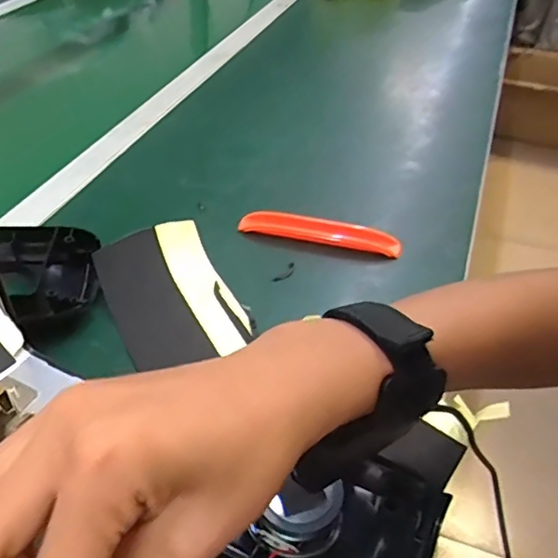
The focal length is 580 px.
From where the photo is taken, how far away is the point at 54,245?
48.2 cm

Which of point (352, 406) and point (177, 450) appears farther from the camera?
point (352, 406)

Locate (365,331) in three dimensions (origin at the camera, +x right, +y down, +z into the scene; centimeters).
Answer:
(3.8, 2.3, 25.6)

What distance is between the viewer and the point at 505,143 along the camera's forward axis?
2298 millimetres

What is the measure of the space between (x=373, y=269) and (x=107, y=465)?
401 mm

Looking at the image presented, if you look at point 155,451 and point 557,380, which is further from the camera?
point 557,380

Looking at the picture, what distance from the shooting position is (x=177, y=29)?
1.796 metres

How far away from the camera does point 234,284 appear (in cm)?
50.2

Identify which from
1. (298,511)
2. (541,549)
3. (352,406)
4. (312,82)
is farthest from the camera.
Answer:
(541,549)

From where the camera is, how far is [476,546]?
1.093 metres

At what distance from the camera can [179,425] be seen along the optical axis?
0.189m

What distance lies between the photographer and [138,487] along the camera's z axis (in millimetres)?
175

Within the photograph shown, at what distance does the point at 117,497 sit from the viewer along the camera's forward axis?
0.172m

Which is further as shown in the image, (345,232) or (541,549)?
(541,549)

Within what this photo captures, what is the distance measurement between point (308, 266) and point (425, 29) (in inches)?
31.65

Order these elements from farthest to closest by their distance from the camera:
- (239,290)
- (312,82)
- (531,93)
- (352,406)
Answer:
(531,93)
(312,82)
(239,290)
(352,406)

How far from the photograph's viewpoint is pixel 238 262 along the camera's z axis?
1.706 feet

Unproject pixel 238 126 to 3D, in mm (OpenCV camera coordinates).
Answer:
(-53, -199, 759)

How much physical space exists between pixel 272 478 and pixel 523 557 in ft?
3.570

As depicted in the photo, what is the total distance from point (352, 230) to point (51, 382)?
31.1 cm

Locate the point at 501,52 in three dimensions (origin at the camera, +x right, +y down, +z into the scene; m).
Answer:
(0.360, -0.366, 0.937)

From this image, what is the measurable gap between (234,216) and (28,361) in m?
0.282

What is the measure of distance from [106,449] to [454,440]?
0.946 feet
